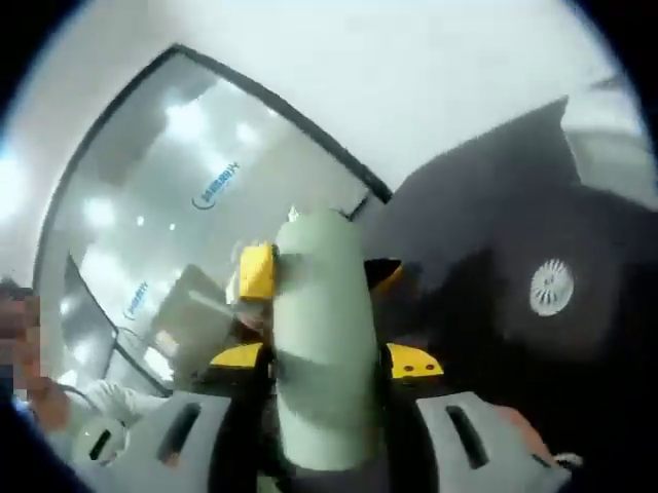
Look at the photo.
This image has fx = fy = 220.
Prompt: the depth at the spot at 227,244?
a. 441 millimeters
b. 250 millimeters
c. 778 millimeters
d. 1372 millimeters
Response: c. 778 millimeters

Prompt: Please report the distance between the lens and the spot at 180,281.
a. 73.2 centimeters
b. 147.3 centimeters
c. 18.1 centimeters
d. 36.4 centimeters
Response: a. 73.2 centimeters

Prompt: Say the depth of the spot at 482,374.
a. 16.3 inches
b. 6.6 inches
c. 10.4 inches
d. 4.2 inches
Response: d. 4.2 inches

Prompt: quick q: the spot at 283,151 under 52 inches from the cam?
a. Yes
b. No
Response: a. Yes

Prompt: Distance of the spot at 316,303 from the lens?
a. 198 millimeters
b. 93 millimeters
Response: b. 93 millimeters

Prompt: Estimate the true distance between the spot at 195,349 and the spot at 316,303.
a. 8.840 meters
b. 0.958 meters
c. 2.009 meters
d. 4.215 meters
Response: b. 0.958 meters

